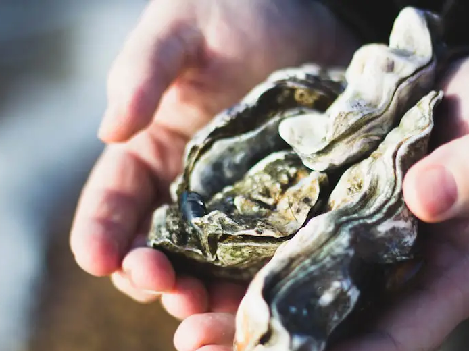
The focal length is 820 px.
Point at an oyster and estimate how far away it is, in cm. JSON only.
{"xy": [245, 180], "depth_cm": 31.0}
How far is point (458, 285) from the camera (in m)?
0.27
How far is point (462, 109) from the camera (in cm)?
28.8
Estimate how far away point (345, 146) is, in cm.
28.8
